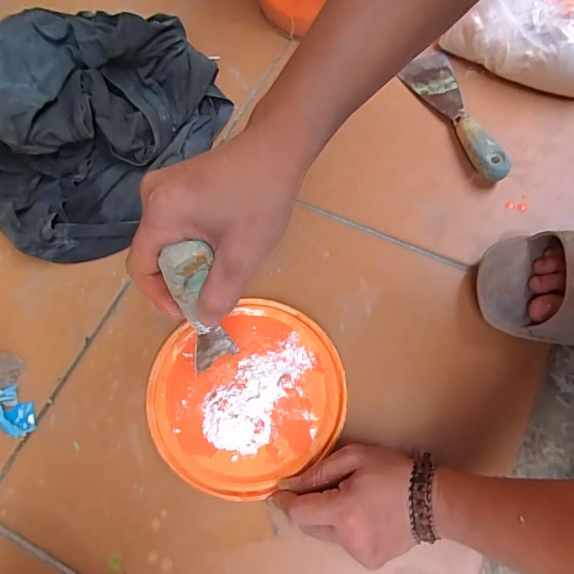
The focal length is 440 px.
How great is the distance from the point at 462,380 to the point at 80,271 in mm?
389

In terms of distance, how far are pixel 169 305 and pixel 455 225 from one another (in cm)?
32.8

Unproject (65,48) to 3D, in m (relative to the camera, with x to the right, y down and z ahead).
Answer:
(-0.232, -0.249, 0.468)

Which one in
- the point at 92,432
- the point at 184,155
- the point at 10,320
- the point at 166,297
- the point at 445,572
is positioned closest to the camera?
the point at 166,297

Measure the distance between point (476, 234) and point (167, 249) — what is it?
1.124 feet

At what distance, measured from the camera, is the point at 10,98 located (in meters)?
0.446

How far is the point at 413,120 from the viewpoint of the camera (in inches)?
19.92

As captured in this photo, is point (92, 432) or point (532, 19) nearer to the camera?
point (92, 432)

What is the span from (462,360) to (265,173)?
0.268m

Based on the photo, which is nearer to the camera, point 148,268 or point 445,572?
point 148,268

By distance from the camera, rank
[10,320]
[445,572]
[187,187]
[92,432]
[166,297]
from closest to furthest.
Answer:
[187,187]
[166,297]
[445,572]
[92,432]
[10,320]

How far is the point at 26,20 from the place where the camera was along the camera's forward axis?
0.471m

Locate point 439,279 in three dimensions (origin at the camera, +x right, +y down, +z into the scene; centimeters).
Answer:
(15.2, -0.7, 43.8)

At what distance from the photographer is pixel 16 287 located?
0.444 meters

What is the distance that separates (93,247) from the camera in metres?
0.456

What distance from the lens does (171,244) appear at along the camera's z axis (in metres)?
0.234

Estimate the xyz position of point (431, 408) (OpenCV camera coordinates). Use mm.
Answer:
(125, 106, 376)

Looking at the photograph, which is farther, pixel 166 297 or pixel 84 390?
pixel 84 390

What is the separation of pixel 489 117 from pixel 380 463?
0.416m

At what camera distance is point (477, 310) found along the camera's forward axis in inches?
16.58

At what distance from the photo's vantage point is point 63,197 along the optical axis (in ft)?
1.547

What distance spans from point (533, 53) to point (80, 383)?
1.951 ft

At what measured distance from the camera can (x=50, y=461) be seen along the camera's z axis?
381 mm
